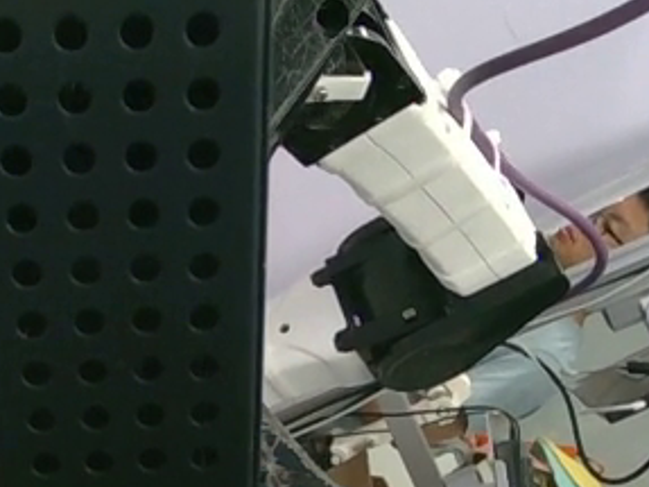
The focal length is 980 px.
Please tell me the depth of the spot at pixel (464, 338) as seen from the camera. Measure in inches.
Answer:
22.2 in.
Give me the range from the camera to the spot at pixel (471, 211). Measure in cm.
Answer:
49.3 cm.
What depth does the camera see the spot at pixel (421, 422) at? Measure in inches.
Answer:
40.0 in.
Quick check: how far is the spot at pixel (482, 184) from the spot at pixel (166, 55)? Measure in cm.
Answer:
41.6 cm.
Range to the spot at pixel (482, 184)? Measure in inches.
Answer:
19.0 in.
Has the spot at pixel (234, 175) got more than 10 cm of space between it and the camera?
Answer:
No.
